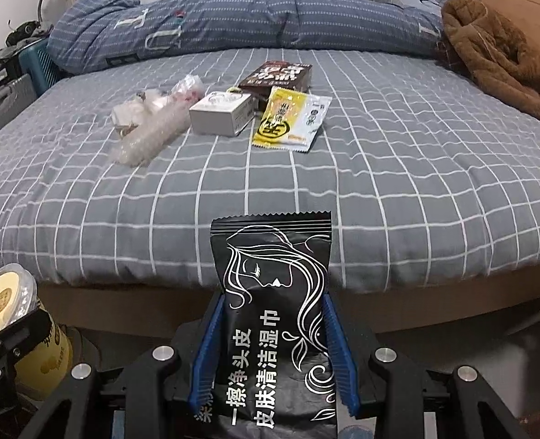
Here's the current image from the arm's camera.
the small white box at <223, 115> depth value (cm): 35.7
Euclidean distance the black wet-wipe sachet at <273, 341> to the small white box at <223, 115> (cm): 32.1
range point <203, 364> to the dark brown packet at <276, 74> (cm): 45.7
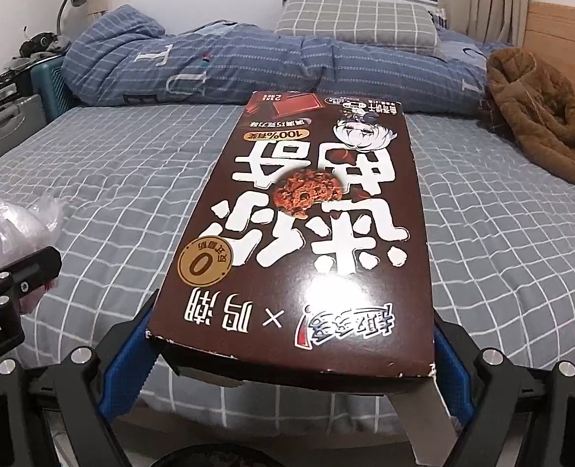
the flat dark brown snack box at <307, 227> depth value (cm): 10.6
Euclidean distance point <334, 418> to the flat dark brown snack box at <307, 227> (cm): 22.0
range point <371, 460> to point <124, 409> (cm): 71.3
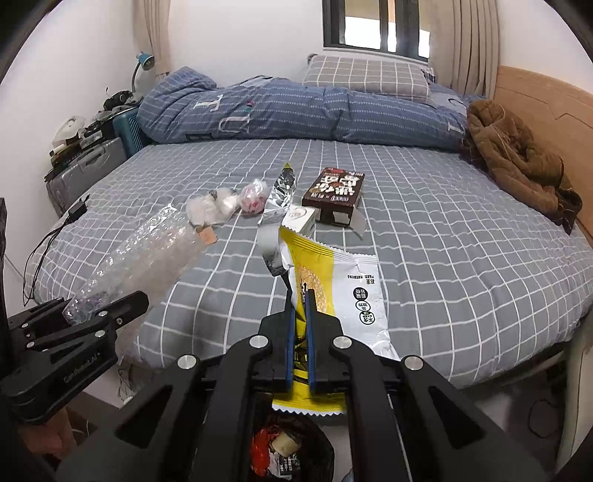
point <264, 313> depth value (cm): 26.0
Euclidean distance point <350, 294> to the yellow-and-silver snack wrapper at <333, 293> (cm): 1.0
range point <264, 313> to point <278, 197> (cm): 17.5
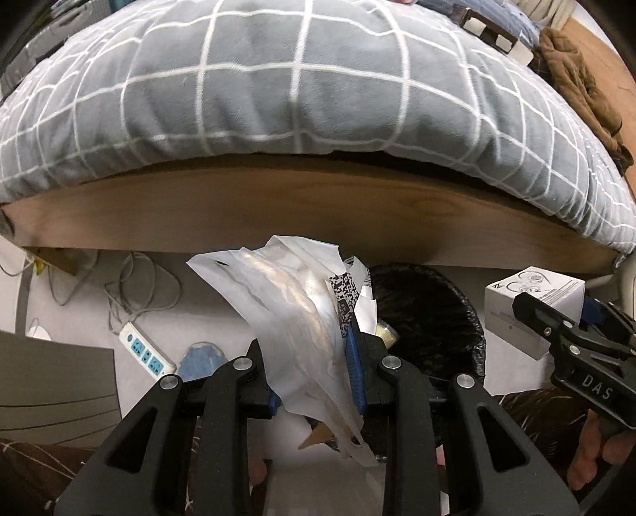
the blue mask at <199, 357> depth value (cm): 43.6
Euclidean distance the black-lined trash bin at <429, 318> to the bed at <437, 73> (cm): 36.9
range point <279, 187> to the crumpled white plastic bag at <293, 310> (cm): 11.2
